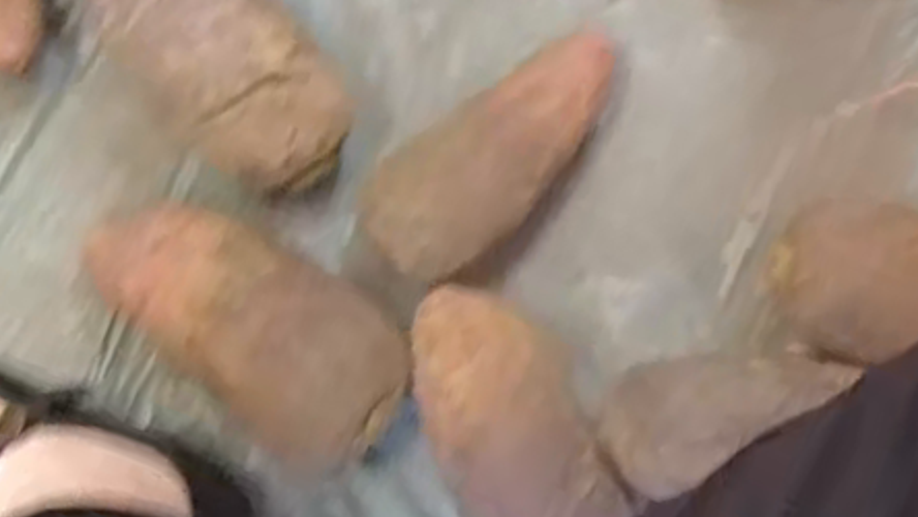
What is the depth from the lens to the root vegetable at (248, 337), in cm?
61.6
